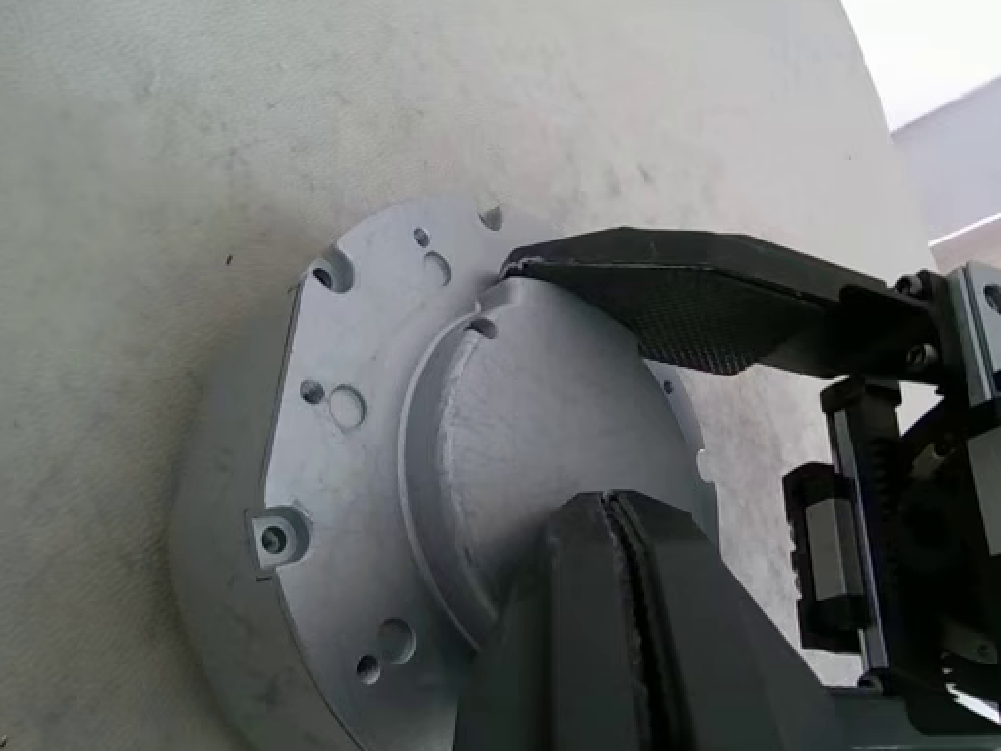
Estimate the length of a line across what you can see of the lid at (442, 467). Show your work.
Actual size ≈ 8.5 cm
Endpoints: (217, 695), (597, 312)
Apparent size = √((597 − 217)² + (695 − 312)²) = 540 px
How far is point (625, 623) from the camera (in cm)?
6.9
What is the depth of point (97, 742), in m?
0.10
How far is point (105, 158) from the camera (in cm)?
12.4
